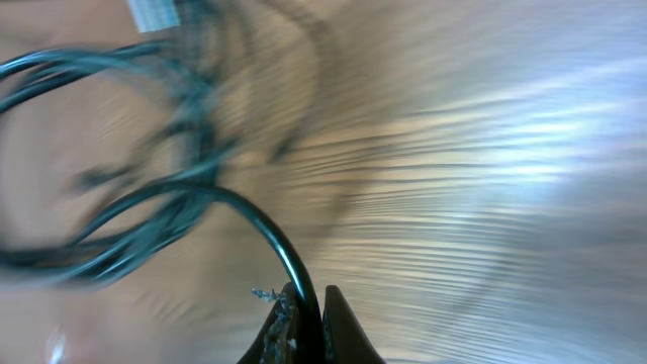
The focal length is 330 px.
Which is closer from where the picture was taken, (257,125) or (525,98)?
(525,98)

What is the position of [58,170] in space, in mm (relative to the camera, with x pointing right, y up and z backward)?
(-569, 21, -703)

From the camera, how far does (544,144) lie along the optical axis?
176mm

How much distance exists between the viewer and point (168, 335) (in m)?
0.43

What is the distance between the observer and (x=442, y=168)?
0.687 feet

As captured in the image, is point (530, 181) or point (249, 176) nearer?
point (530, 181)

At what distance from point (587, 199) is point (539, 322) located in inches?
2.82

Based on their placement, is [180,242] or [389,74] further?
[180,242]

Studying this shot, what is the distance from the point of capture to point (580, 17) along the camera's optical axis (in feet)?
0.54

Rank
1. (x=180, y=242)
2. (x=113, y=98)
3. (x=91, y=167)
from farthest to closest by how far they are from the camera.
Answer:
(x=91, y=167) → (x=113, y=98) → (x=180, y=242)

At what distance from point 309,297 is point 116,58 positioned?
1.853 ft

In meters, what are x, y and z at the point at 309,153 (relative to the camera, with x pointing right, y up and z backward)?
(-0.009, 0.023, -0.275)

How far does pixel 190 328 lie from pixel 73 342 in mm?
471

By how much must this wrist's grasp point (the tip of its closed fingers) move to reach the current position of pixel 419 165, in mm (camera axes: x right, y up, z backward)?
(66, 45, -124)

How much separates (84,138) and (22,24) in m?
0.33

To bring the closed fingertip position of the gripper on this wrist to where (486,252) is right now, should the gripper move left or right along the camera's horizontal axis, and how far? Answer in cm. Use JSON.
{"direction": "right", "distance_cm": 9.9}

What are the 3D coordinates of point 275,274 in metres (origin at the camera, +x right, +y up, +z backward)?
(-0.042, -0.087, -0.303)

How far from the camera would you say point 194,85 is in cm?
37.4

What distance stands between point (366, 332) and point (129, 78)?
469 millimetres

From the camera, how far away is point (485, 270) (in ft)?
0.64

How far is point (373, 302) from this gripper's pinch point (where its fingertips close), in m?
0.16

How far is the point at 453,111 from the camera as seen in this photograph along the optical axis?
20.4 cm

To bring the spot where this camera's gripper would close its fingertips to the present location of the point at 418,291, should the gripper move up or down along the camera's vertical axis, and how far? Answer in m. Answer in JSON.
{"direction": "down", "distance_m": 0.041}

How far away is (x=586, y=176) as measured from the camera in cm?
16.6

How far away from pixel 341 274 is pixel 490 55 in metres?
0.18

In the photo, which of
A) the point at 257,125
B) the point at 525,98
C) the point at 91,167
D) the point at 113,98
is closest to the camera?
the point at 525,98

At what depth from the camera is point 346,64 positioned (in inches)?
9.88
